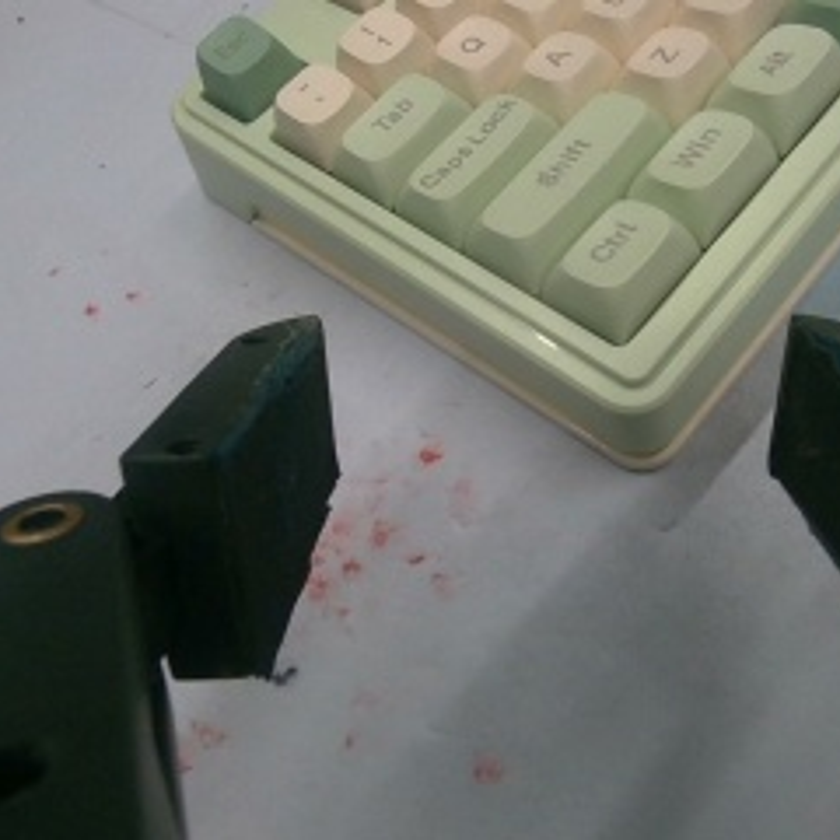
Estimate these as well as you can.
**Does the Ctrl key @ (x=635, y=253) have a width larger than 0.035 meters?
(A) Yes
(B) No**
B

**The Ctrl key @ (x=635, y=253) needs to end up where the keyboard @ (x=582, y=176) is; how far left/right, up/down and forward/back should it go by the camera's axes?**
left 0.008 meters, then up 0.015 meters, then forward 0.009 meters

